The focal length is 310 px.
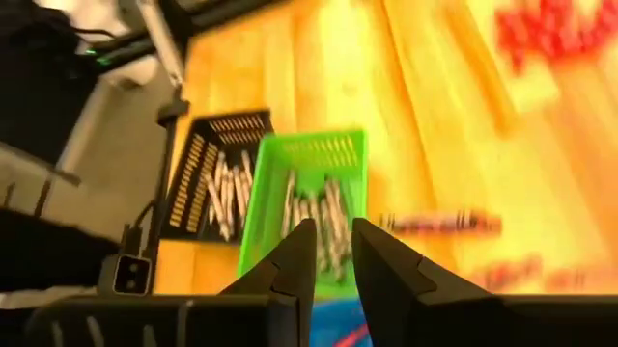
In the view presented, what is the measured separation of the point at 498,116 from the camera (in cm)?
30.9

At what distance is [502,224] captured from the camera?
26.9 centimetres

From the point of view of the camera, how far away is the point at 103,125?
176.0 centimetres

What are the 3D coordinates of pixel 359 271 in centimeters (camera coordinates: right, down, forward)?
(1.6, 2.8, 9.1)

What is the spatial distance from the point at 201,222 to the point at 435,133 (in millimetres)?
283

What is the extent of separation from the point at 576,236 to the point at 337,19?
1.251ft

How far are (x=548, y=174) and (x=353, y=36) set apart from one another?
28.5 centimetres

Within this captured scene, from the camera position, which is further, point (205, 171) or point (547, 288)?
point (205, 171)

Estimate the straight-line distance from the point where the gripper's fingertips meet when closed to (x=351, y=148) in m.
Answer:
0.21

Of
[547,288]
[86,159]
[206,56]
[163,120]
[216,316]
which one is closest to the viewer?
[216,316]

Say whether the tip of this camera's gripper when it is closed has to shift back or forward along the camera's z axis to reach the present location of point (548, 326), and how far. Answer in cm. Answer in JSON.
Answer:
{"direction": "back", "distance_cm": 7.3}

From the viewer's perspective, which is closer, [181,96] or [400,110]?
[400,110]

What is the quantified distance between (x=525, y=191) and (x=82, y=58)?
2.497ft

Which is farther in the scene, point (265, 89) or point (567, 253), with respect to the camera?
point (265, 89)

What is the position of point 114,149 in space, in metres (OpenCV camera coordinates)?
(-0.997, -0.133, 1.620)

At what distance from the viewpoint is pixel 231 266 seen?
0.35 m

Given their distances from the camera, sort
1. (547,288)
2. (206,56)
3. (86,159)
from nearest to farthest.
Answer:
1. (547,288)
2. (206,56)
3. (86,159)

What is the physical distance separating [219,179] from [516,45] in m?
0.37

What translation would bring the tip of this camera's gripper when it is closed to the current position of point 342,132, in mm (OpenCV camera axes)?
(24, -60, 192)

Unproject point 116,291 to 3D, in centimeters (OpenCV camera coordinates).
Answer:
(-20.1, 12.3, 32.9)

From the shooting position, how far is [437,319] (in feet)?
0.17

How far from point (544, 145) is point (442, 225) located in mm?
119

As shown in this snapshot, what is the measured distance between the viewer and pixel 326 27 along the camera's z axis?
0.45m

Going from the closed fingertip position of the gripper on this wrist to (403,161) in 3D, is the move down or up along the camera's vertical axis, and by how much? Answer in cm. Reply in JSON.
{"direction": "up", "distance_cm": 3.3}

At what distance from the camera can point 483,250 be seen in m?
0.27

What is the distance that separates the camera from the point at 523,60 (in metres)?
0.32

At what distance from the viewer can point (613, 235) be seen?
0.24m
